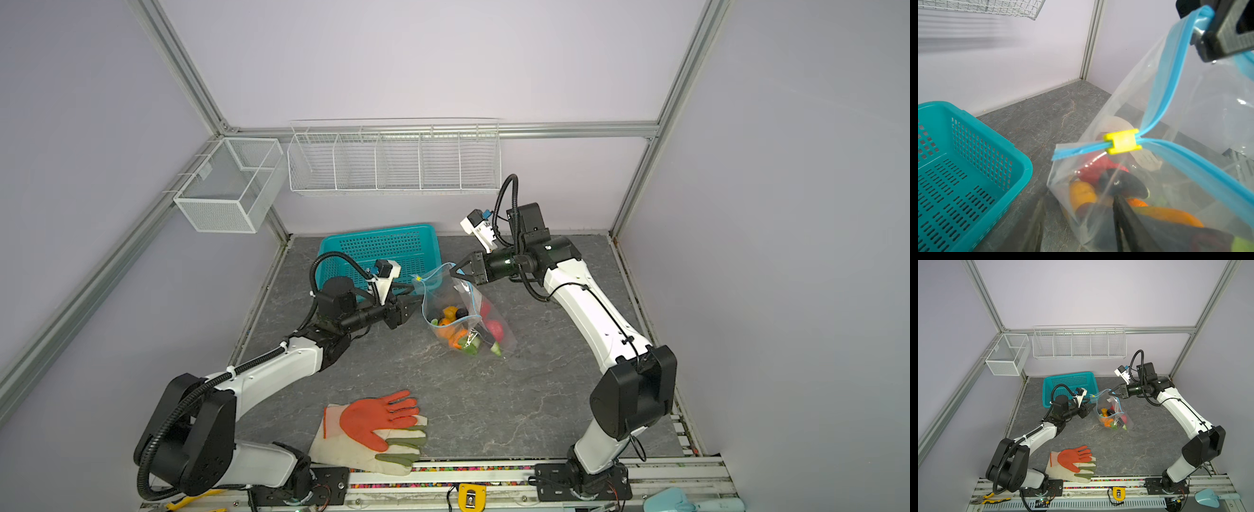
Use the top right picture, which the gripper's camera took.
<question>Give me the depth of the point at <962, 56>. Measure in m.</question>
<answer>0.34 meters</answer>
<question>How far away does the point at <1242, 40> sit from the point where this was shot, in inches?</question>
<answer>3 inches</answer>
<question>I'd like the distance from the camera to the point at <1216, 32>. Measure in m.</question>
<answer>0.08 meters</answer>
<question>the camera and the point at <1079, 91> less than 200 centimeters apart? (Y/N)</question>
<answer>Y</answer>
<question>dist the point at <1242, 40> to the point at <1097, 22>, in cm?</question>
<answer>71 centimeters</answer>
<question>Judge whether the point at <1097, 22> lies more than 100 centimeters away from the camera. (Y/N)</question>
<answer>N</answer>
